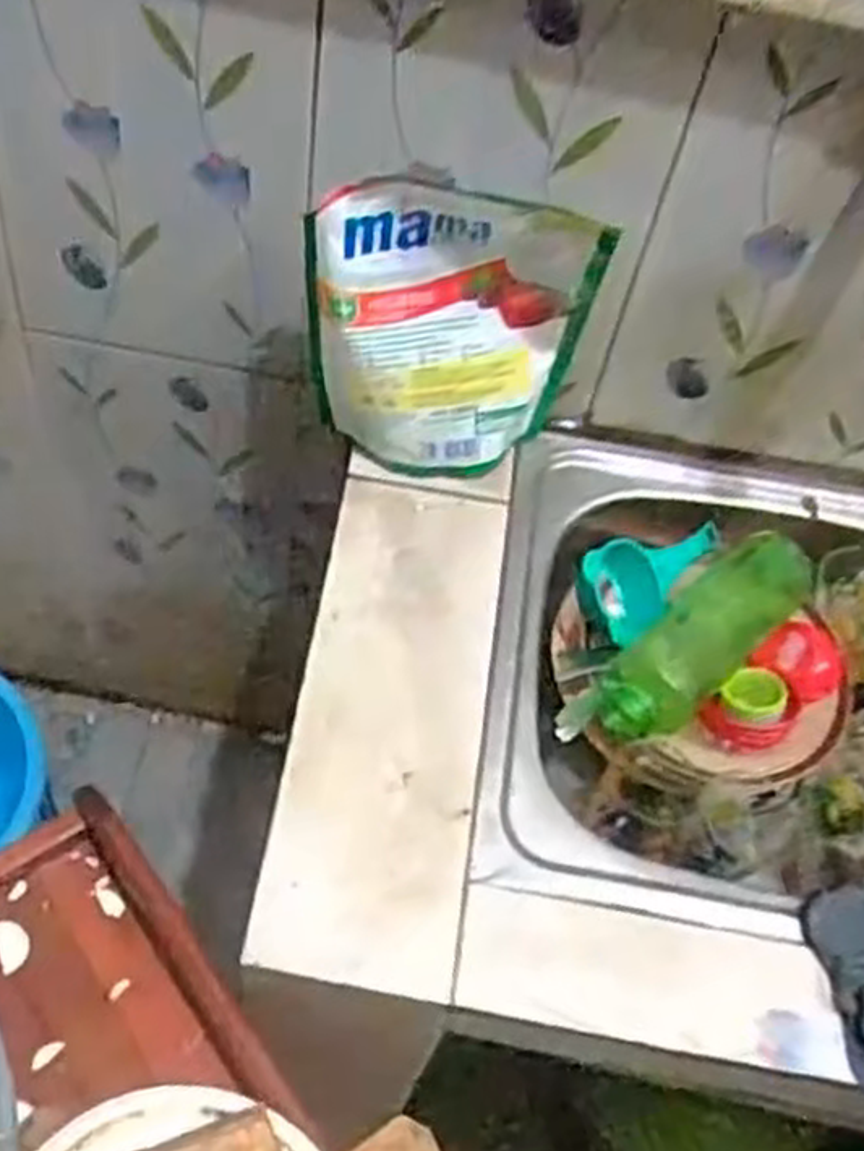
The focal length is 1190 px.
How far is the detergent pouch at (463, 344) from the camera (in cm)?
86.9
